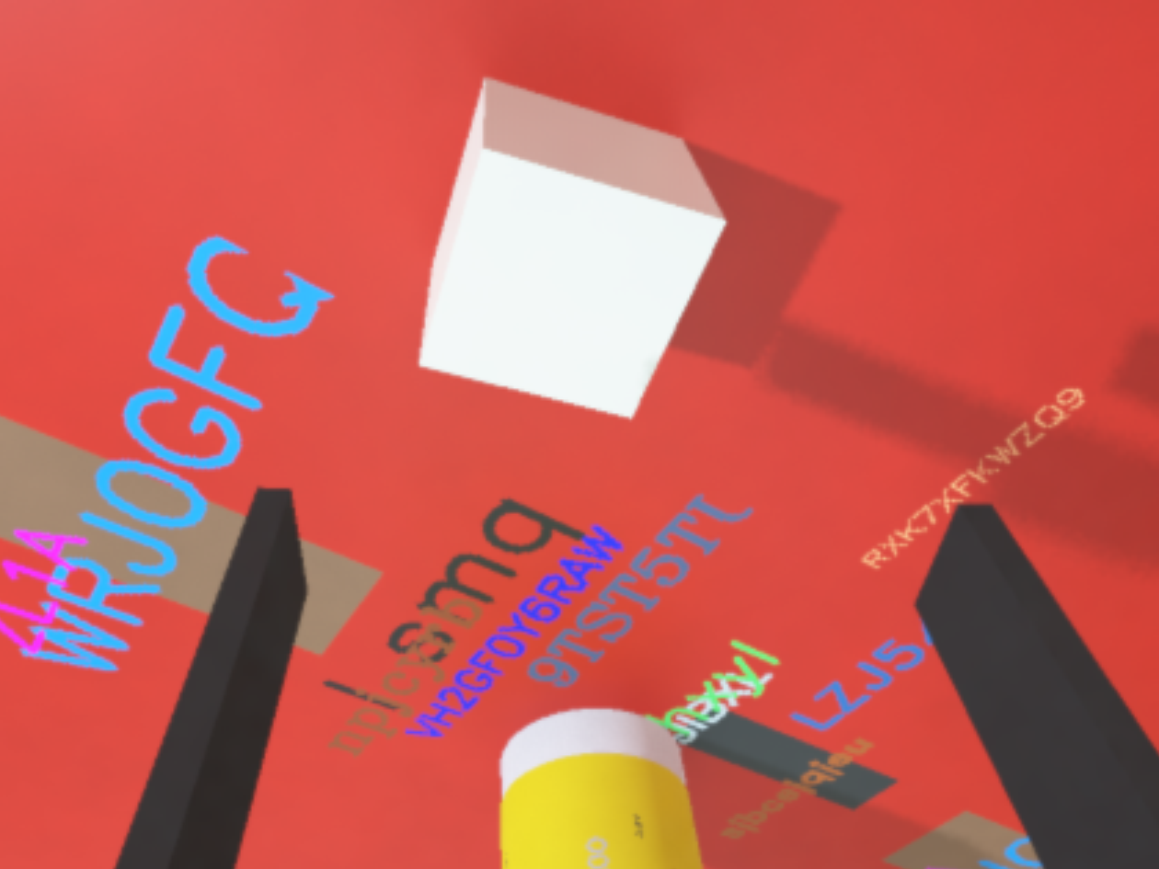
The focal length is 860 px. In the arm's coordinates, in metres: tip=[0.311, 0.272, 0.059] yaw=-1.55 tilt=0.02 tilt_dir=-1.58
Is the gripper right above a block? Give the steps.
Block: pixel (567, 252)
Spot straight below the gripper: (576, 289)
Offset right in the image ≈ -0.002 m
Offset up in the image ≈ 0.006 m
Image right, in the arm's axes = (cos(yaw), sin(yaw)) = (cos(-1.55), sin(-1.55)) = (0.021, -1.000)
Image up, in the arm's axes = (-sin(yaw), cos(yaw)) = (1.000, 0.021)
Move = offset right × image right + offset up × image up = -0.002 × (0.021, -1.000) + 0.006 × (1.000, 0.021) = (0.006, 0.002) m
Target = tip + move = (0.311, 0.272) + (0.006, 0.002) = (0.317, 0.274) m
Distance to move = √(0.006² + 0.002²) = 0.006 m
Lined up (within 0.02 m)? 0.006 < 0.02, so yes
